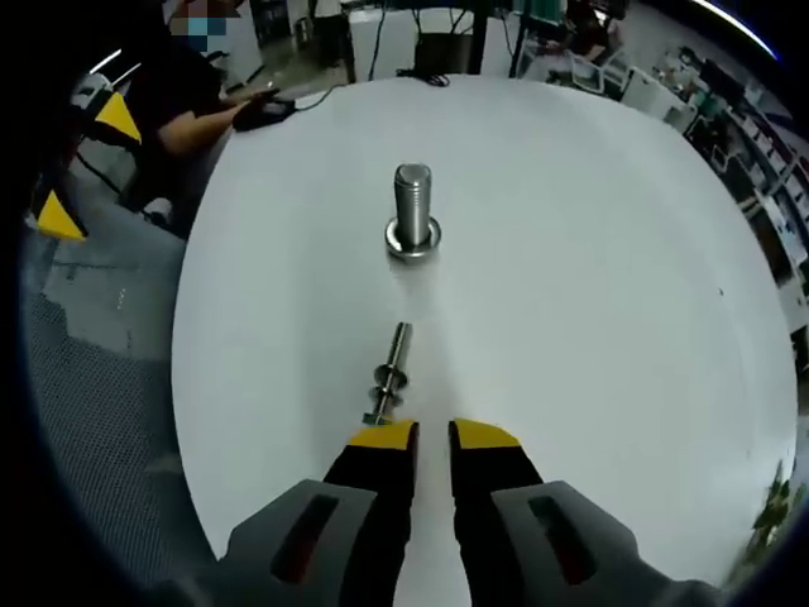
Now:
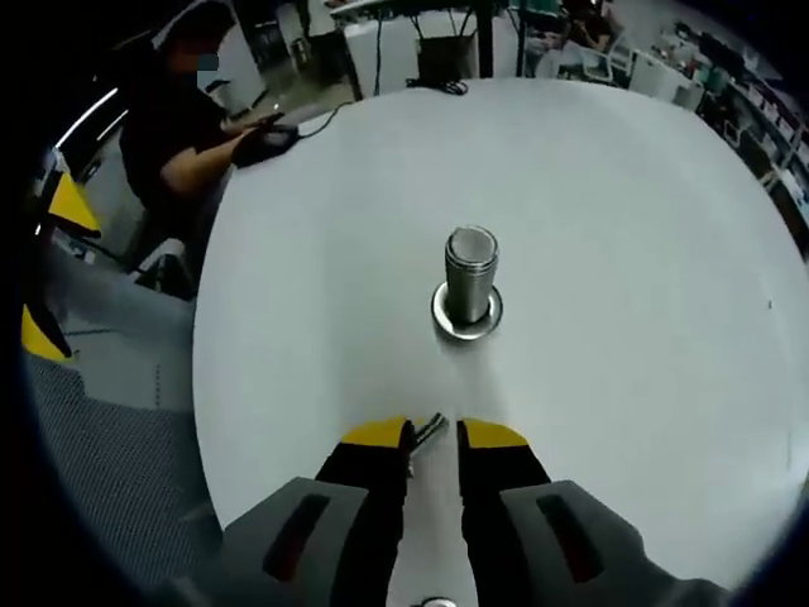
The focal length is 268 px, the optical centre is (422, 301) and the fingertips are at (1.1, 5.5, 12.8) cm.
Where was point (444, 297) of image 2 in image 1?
[395, 228]
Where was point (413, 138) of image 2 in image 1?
[394, 119]
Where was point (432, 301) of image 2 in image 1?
[387, 228]
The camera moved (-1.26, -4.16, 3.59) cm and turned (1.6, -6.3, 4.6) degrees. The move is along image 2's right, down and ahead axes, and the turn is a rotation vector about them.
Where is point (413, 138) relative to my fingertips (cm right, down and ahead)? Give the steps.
Match in image 1: (394, 119)
Lens distortion: too large to triangulate
Depth by eye: about 23.3 cm
Right of the camera: about -0.9 cm
Down from the camera: about -16.4 cm
From the fingertips = (right, down, depth) - fingertips = (-0.9, -16.4, 23.3) - (1.1, 5.5, 12.8) = (-2.0, -21.9, 10.5) cm
Between the fingers? no
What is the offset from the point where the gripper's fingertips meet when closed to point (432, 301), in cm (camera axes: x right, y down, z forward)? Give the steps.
Match in image 1: (387, 228)
Lens distortion: small
Corrected for the turn = (387, 228) rotated by (-1.6, 6.3, -4.6) degrees = (411, 238)
Shift in y = 238 - 301 = -63 px
Pixels from centre = 238 - 301 = -63 px
Depth = (focal length * move down - pixels from centre * move ahead) / shift = (268 * (-4.16) - (-63) * 3.59) / (-63) = (-1114.88 - (-226.17)) / (-63) = -888.71 / (-63) = 14.1 cm
Right of the camera = (x - centre x) * depth / focal length = (432 - 422) * 14.1 / 268 = 0.5 cm
Down from the camera = (y - centre y) * depth / focal length = (301 - 301) * 14.1 / 268 = 0.0 cm
From the fingertips = (right, down, depth) - fingertips = (0.5, 0.0, 14.1) - (1.1, 5.5, 12.8) = (-0.6, -5.5, 1.3) cm
Between the fingers? no
